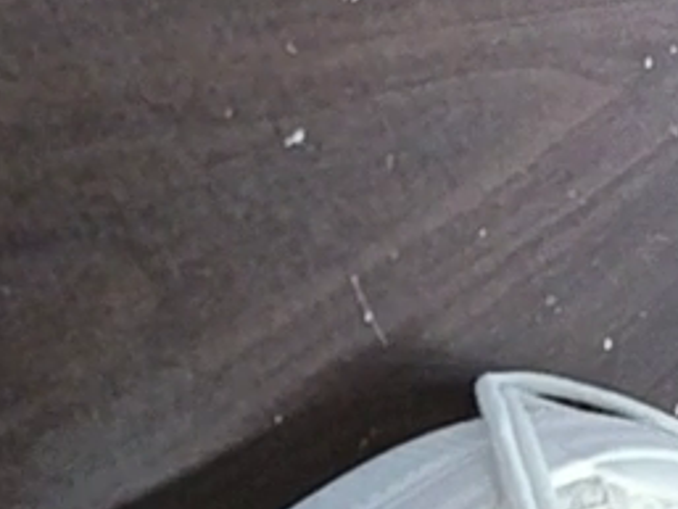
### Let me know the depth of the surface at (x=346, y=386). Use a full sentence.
From the lens, the surface at (x=346, y=386) is about 8.0in away.

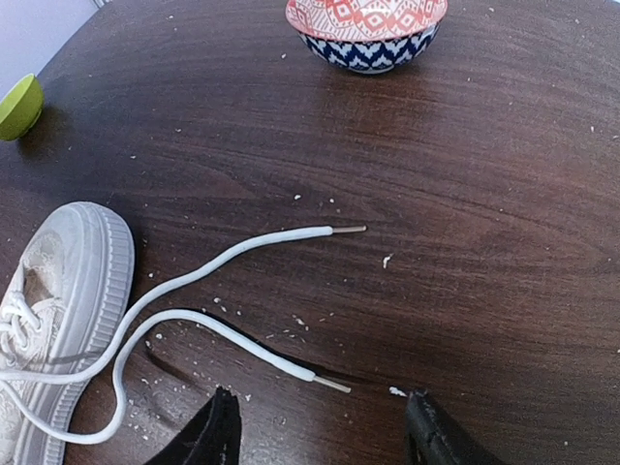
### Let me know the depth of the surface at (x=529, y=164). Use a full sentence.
From the lens, the surface at (x=529, y=164) is about 7.1in away.

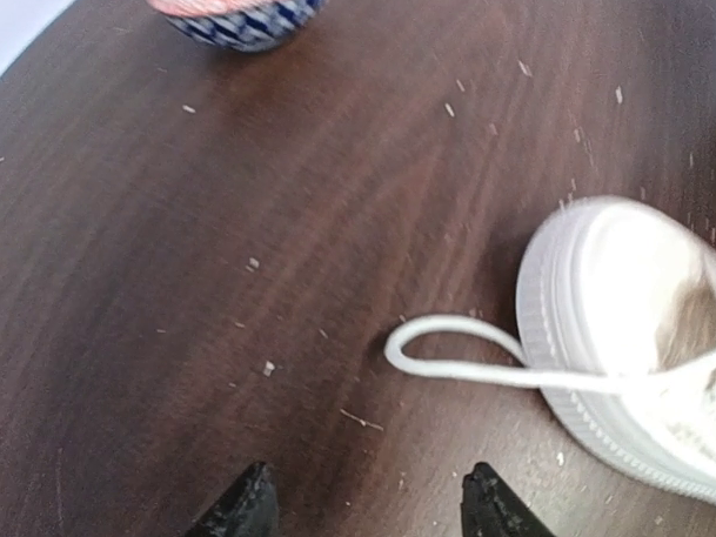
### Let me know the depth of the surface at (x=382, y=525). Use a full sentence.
From the lens, the surface at (x=382, y=525) is about 5.4in away.

